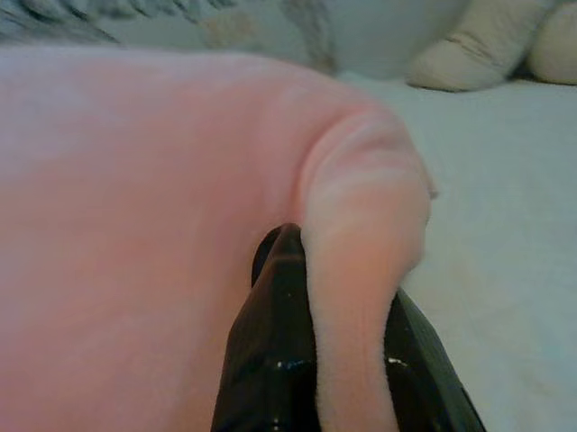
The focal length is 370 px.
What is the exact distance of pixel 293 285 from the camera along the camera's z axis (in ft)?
0.208

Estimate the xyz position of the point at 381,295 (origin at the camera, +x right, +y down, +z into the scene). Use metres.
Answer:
(0.016, 0.014, 0.062)

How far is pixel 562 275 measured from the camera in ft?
1.191

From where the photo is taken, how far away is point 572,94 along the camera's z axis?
0.816 m

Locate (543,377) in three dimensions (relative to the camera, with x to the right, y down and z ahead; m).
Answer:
(0.192, 0.122, 0.275)

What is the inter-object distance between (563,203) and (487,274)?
20.1 centimetres

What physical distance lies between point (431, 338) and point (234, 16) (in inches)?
28.05

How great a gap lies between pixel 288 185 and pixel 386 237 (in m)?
0.051

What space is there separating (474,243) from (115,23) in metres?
0.481

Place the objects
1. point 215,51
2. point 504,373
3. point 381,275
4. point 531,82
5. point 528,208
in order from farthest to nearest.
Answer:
1. point 531,82
2. point 215,51
3. point 528,208
4. point 504,373
5. point 381,275

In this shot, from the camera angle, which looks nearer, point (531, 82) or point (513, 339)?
point (513, 339)

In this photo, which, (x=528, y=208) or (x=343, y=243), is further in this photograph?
(x=528, y=208)

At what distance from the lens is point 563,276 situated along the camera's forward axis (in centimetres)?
36.2

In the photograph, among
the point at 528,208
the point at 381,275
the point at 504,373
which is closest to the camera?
the point at 381,275

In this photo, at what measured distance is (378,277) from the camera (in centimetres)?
6.3

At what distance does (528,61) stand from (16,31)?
42.21 inches

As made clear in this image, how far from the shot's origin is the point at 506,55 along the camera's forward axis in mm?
909

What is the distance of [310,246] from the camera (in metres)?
0.071

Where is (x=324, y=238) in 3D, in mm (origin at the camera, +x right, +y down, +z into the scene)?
(7, 5, 71)

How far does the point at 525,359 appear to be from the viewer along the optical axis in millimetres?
288

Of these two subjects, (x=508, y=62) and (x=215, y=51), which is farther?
(x=508, y=62)

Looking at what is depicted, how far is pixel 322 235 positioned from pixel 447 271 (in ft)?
1.150

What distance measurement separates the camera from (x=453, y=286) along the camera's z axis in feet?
1.188
